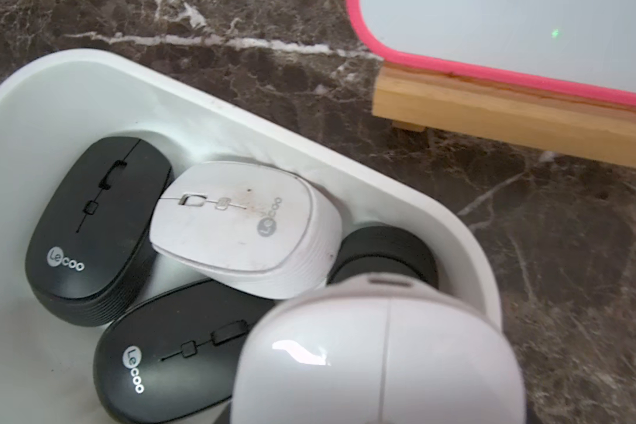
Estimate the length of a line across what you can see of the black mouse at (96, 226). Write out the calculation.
Actual size ~ 6.1 cm
Edges: (48, 202), (154, 255)
Apparent size = sqrt((154 - 48)**2 + (255 - 202)**2) = 119 px
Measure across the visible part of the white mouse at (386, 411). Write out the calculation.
Actual size ~ 5.5 cm
Edges: (231, 411), (525, 411)
Apparent size = 525 - 231 = 294 px
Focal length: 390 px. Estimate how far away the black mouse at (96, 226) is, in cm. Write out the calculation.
Depth = focal length * actual size / apparent size = 390 * 6.1 / 119 = 20.0 cm
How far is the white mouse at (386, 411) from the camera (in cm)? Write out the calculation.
Depth = focal length * actual size / apparent size = 390 * 5.5 / 294 = 7.3 cm
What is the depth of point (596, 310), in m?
0.21
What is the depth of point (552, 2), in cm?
15.1
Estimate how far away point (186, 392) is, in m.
0.19
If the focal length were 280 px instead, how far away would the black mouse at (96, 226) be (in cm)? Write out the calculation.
Depth = focal length * actual size / apparent size = 280 * 6.1 / 119 = 14.4 cm
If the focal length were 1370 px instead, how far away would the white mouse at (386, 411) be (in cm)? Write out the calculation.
Depth = focal length * actual size / apparent size = 1370 * 5.5 / 294 = 25.6 cm
